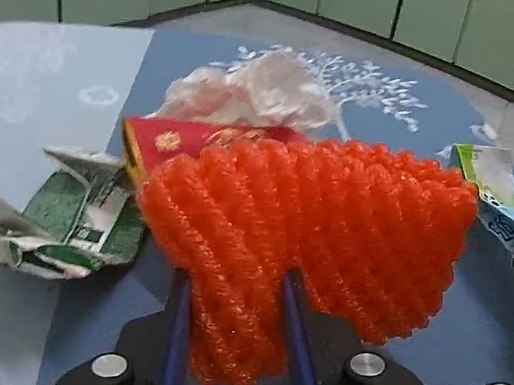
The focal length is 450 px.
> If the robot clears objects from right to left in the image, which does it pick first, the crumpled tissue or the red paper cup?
The crumpled tissue
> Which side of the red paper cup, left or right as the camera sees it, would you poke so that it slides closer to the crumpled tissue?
Left
